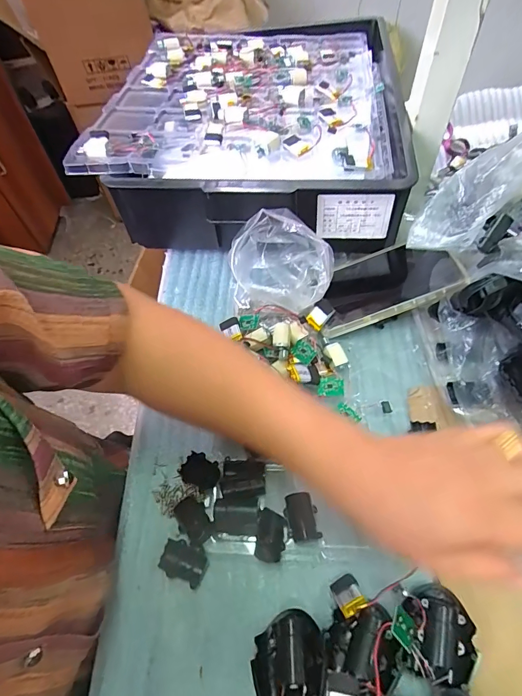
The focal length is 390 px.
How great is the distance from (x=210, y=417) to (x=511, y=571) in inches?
8.41

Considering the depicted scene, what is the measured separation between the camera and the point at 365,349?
429 millimetres

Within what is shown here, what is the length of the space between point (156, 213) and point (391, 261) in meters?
0.297

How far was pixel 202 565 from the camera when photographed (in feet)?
1.057

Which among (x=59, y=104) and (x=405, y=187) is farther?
(x=59, y=104)

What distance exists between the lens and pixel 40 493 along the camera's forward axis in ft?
0.723

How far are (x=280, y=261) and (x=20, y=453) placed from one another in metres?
0.321

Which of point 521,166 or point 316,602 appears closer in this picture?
point 316,602

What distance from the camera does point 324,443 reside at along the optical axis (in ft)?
0.836

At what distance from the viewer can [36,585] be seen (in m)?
0.212

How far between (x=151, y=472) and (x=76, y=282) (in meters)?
0.194

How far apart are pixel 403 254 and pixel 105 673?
497 millimetres

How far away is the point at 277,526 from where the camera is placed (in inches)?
12.92

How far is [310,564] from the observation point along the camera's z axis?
0.323 metres

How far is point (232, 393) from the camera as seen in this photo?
11.28 inches

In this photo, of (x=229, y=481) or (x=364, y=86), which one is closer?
(x=229, y=481)

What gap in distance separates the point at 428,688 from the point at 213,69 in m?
0.732

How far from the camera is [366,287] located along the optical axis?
1.749 feet

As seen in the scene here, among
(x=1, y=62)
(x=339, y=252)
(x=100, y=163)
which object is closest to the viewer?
(x=100, y=163)

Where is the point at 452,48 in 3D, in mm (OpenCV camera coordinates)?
(187, -292, 384)

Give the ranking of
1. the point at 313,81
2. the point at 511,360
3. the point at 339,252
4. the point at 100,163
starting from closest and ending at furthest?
the point at 511,360, the point at 100,163, the point at 339,252, the point at 313,81

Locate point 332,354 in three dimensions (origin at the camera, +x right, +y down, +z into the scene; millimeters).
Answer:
(74, 7, 407)

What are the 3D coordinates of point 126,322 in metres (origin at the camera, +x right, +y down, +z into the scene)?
(-0.097, -0.019, 0.284)
